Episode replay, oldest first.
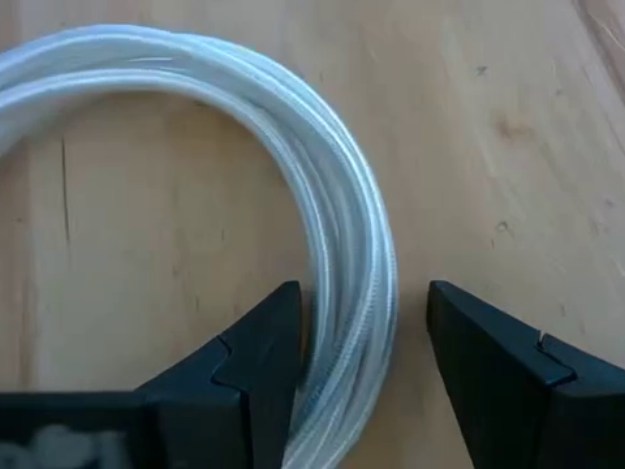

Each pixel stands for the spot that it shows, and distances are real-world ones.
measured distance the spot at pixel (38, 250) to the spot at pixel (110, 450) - 9.9 centimeters
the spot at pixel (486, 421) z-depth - 7.5 centimeters
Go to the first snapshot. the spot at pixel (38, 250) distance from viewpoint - 11.5 centimeters
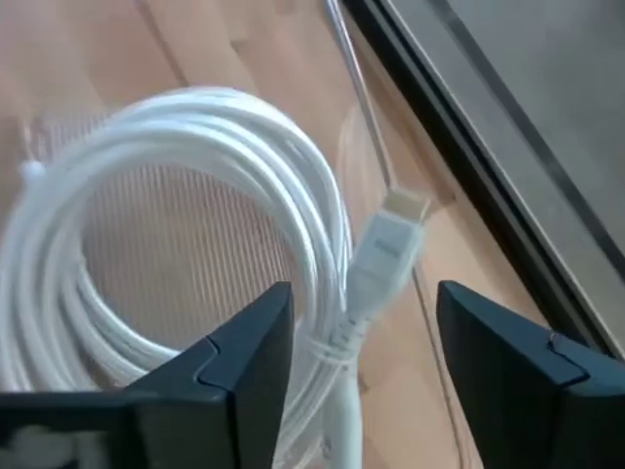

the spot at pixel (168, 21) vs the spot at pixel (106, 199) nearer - the spot at pixel (106, 199)
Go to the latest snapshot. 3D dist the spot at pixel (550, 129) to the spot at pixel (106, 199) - 177.9 centimeters
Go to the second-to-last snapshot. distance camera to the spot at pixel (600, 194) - 9.8 centimeters
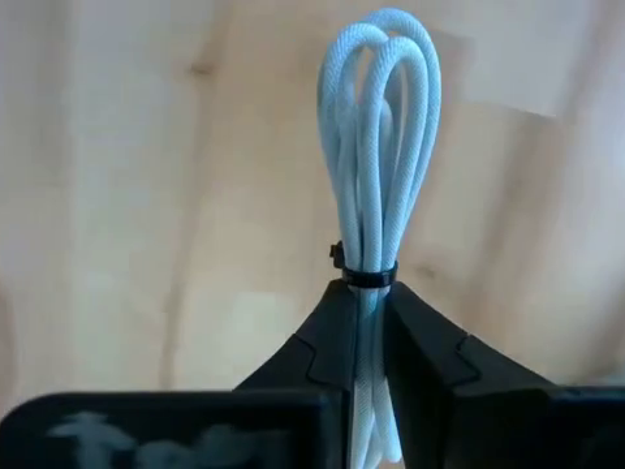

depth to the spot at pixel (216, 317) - 18.0 centimeters
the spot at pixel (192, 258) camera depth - 17.0 centimeters
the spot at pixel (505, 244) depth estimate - 17.9 centimeters
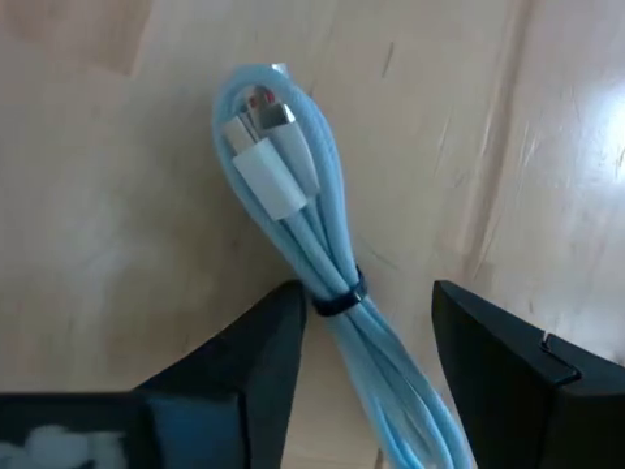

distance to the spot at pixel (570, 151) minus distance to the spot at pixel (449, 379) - 3.1 centimeters
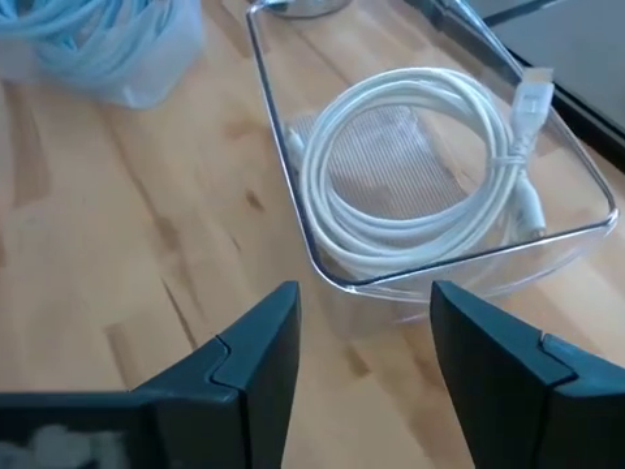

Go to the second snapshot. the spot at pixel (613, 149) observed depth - 166.6 centimeters
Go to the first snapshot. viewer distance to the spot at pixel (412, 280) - 10.0 centimeters
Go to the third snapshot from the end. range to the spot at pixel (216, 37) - 14.3 centimeters
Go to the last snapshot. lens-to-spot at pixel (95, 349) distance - 27.0 centimeters
